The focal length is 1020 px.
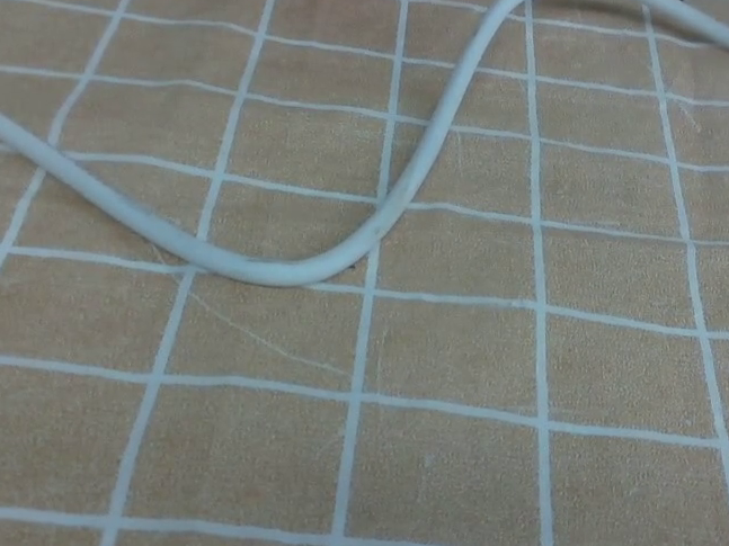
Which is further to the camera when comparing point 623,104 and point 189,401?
point 623,104

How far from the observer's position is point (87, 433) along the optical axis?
0.227 m

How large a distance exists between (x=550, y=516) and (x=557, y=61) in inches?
7.74

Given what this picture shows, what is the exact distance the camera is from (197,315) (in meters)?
0.255

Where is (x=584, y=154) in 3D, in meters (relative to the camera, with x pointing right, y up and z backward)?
(0.073, 0.039, -0.333)

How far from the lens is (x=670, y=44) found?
39.3cm

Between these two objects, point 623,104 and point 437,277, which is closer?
point 437,277

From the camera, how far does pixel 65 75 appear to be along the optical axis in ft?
1.033

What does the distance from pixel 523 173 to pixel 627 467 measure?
0.111m

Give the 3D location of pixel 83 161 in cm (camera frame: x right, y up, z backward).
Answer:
(-7.6, 3.0, -28.9)

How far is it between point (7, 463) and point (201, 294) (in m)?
0.063

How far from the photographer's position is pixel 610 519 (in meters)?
0.230

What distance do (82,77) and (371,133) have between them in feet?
0.283

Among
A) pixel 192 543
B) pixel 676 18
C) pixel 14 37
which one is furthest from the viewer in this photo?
pixel 676 18

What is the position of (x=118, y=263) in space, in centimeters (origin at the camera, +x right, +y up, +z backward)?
(-6.1, 0.2, -26.3)

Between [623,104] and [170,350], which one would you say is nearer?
[170,350]

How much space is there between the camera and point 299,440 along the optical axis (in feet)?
0.766

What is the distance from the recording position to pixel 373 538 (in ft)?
0.715

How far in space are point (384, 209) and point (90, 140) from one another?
0.084m

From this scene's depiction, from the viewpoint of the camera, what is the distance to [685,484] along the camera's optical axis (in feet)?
0.791

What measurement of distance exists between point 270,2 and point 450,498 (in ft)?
0.671

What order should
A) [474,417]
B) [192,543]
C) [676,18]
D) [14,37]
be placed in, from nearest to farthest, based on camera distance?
[192,543] < [474,417] < [14,37] < [676,18]

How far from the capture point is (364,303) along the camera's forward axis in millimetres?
267
